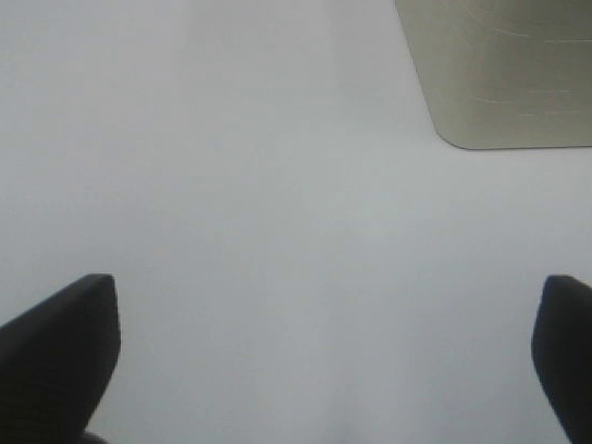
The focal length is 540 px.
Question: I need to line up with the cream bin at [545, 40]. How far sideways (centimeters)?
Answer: right: 15.4 cm

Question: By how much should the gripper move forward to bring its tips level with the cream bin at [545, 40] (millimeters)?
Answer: 276 mm

